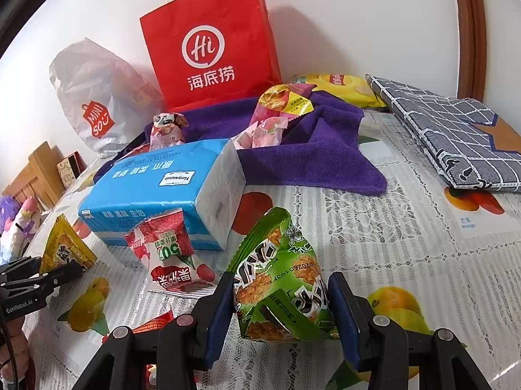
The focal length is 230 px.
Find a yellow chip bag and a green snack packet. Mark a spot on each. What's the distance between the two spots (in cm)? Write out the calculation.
Yellow chip bag: at (352, 89), depth ≈ 33.8 cm
Green snack packet: at (279, 287), depth ≈ 9.2 cm
Difference in the image plane ≈ 28.9 cm
Depth difference = 33.8 - 9.2 = 24.6 cm
Straight-line distance = sqrt(difference in the image plane^2 + depth difference^2) = sqrt(28.9^2 + 24.6^2) = 38.0 cm
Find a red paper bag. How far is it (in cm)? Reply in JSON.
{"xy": [210, 43], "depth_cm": 27.6}
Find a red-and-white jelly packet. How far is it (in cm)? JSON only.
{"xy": [159, 241], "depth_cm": 12.3}
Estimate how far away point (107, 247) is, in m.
0.188
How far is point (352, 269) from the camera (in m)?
0.142
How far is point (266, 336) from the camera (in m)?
0.091
